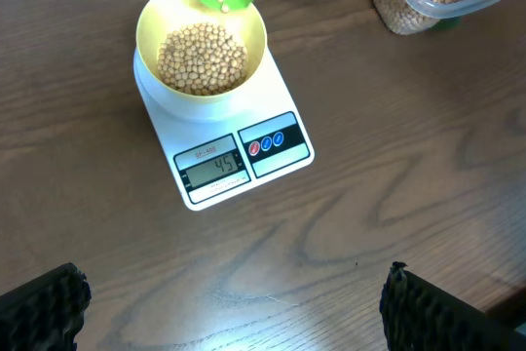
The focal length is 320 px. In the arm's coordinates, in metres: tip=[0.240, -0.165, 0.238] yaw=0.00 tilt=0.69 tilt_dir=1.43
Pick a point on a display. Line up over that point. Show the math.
Display: at (221, 166)
Where the gripper would land: (209, 258)
Gap right in the picture ≈ 0.009 m
Gap up in the picture ≈ 0.095 m
Picture right, in the arm's axes = (cos(yaw), sin(yaw)) = (cos(0.00), sin(0.00)) = (1.000, 0.000)
Picture up, in the arm's axes = (-sin(yaw), cos(yaw)) = (0.000, 1.000)
Move = gap right × picture right + gap up × picture up = 0.009 × (1.000, 0.000) + 0.095 × (0.000, 1.000) = (0.009, 0.095) m
New position = tip + move = (0.240, -0.165) + (0.009, 0.095) = (0.249, -0.070) m
Length of the move = √(0.009² + 0.095²) = 0.095 m
Lined up before moving (within 0.02 m)? 0.095 ≥ 0.02, so no
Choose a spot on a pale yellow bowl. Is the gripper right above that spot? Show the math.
Pale yellow bowl: at (168, 23)
Where the gripper would land: (209, 258)
Gap right in the picture ≈ -0.050 m
Gap up in the picture ≈ 0.230 m
Picture right, in the arm's axes = (cos(yaw), sin(yaw)) = (cos(0.00), sin(0.00)) = (1.000, 0.000)
Picture up, in the arm's axes = (-sin(yaw), cos(yaw)) = (0.000, 1.000)
Move = gap right × picture right + gap up × picture up = -0.050 × (1.000, 0.000) + 0.230 × (0.000, 1.000) = (-0.050, 0.230) m
New position = tip + move = (0.240, -0.165) + (-0.050, 0.230) = (0.190, 0.065) m
Length of the move = √((-0.050)² + 0.230²) = 0.235 m
Lined up (within 0.02 m)? 0.235 ≥ 0.02, so no
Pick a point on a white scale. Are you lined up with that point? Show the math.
White scale: at (234, 140)
Where the gripper would land: (209, 258)
Gap right in the picture ≈ 0.022 m
Gap up in the picture ≈ 0.122 m
Picture right, in the arm's axes = (cos(yaw), sin(yaw)) = (cos(0.00), sin(0.00)) = (1.000, 0.000)
Picture up, in the arm's axes = (-sin(yaw), cos(yaw)) = (0.000, 1.000)
Move = gap right × picture right + gap up × picture up = 0.022 × (1.000, 0.000) + 0.122 × (0.000, 1.000) = (0.022, 0.122) m
New position = tip + move = (0.240, -0.165) + (0.022, 0.122) = (0.262, -0.043) m
Length of the move = √(0.022² + 0.122²) = 0.124 m
Lined up (within 0.02 m)? 0.124 ≥ 0.02, so no
